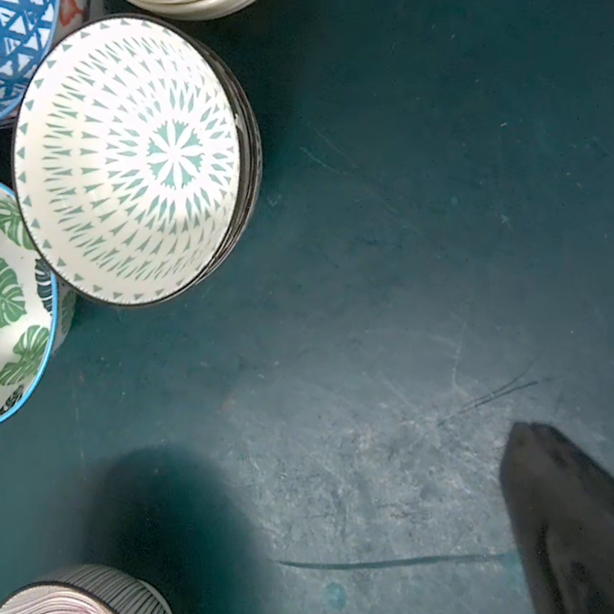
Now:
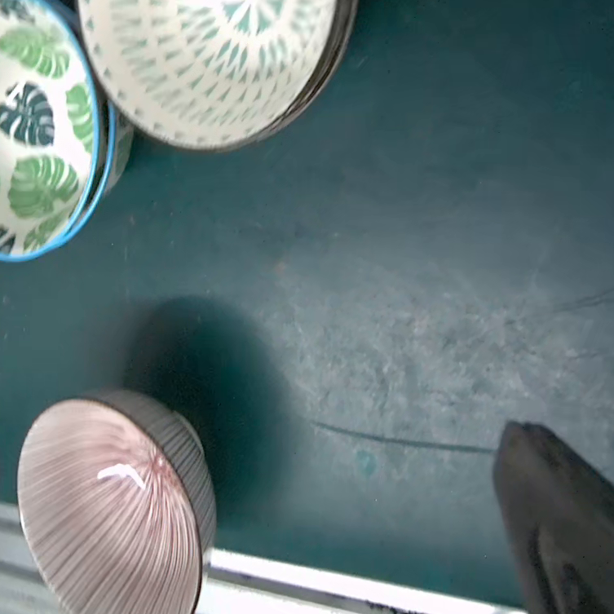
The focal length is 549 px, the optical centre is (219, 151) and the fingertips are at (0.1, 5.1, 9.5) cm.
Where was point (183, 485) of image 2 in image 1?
out of view
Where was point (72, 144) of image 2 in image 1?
[37, 306]
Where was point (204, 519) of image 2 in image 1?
out of view
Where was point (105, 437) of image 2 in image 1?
out of view
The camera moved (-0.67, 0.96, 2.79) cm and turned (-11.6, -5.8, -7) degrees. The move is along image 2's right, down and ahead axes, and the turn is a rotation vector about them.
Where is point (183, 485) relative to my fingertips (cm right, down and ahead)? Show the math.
Match in image 1: out of view, so can't triangulate
Depth ≈ 24.0 cm
Right of the camera ≈ -1.6 cm
Down from the camera ≈ 13.6 cm
From the fingertips = (right, down, depth) − fingertips = (-1.6, 13.6, 24.0) − (0.1, 5.1, 9.5) = (-1.7, 8.5, 14.5) cm
Between the fingers? no
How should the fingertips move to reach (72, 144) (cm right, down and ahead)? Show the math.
Match in image 1: (37, 306)
Lens distortion: small, but non-square pixels can throw off triangulation
Depth ≈ 30.2 cm
Right of the camera = (x − centre x) × depth / focal length = (72 − 219) × 30.2 / 549 = -8.1 cm
Down from the camera = (y − centre y) × depth / focal length = (144 − 151) × 30.2 / 549 = -0.4 cm
From the fingertips = (right, down, depth) − fingertips = (-8.1, -0.4, 30.2) − (0.1, 5.1, 9.5) = (-8.2, -5.5, 20.7) cm
Between the fingers? no
